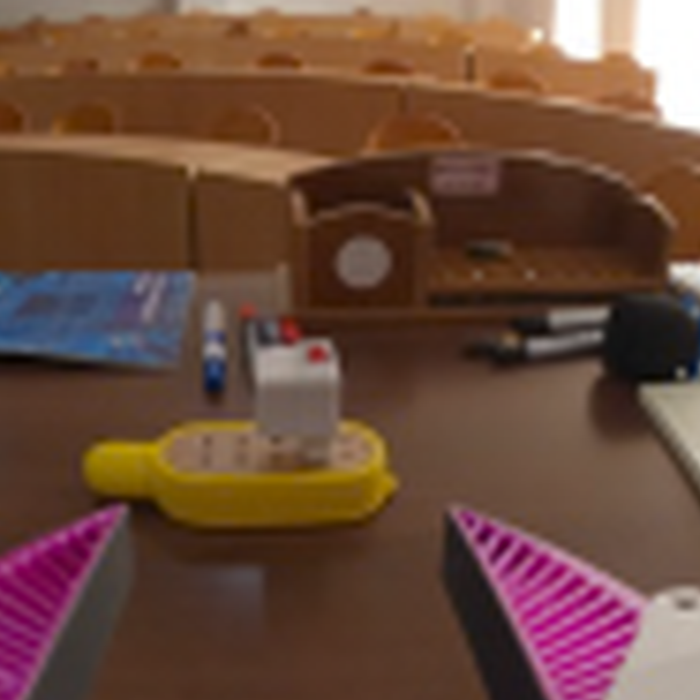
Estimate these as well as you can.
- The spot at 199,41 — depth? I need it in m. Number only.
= 3.95
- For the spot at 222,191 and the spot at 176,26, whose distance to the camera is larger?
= spot at 176,26
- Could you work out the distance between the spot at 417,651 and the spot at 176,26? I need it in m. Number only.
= 5.35
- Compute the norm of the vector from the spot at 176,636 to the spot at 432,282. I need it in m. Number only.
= 0.43
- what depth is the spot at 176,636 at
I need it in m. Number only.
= 0.30
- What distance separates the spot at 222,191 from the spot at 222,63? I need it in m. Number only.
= 2.50
